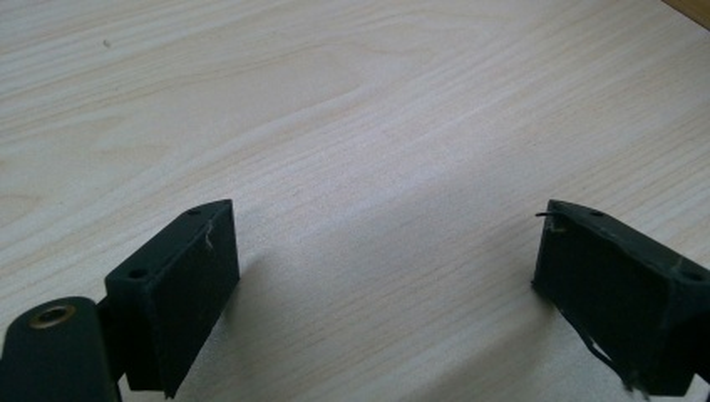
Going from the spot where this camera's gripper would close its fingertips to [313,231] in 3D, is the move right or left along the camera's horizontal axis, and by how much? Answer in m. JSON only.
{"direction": "left", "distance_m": 0.023}

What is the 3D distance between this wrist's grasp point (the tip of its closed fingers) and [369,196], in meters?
0.012

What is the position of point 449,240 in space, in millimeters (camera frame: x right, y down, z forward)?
(29, 12, 113)

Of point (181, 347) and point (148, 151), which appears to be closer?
point (181, 347)

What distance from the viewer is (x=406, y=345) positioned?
10.0 centimetres

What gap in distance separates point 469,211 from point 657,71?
0.341 feet

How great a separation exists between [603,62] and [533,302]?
0.350ft

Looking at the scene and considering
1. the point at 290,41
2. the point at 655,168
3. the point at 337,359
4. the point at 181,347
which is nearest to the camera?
the point at 181,347

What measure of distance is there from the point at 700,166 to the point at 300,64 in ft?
0.490

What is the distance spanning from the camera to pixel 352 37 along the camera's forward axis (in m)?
0.154

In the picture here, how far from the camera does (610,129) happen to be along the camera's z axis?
131 mm

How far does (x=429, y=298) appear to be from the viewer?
0.106 metres

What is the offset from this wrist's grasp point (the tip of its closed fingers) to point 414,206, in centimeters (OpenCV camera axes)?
(1.0, -0.6, 0.5)

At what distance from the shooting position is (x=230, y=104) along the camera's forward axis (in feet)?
0.452

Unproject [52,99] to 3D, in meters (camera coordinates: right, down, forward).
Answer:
(-0.117, -0.039, 0.140)

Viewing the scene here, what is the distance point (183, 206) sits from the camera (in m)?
0.119

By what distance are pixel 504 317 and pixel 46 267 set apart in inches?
5.42

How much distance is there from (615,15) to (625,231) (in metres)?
0.137

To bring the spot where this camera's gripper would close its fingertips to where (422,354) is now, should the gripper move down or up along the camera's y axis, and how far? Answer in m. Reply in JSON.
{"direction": "down", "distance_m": 0.034}

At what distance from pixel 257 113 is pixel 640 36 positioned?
0.163m

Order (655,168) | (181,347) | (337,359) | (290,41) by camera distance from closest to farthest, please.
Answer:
(181,347) → (337,359) → (655,168) → (290,41)

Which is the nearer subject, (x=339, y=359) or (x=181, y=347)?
(x=181, y=347)

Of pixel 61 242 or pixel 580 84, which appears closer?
pixel 61 242

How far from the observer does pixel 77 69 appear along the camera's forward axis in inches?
5.79

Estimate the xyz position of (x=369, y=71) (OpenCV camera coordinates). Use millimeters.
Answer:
(6, -52, 145)

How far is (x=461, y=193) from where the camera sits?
12.0 centimetres

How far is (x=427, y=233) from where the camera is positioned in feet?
0.375
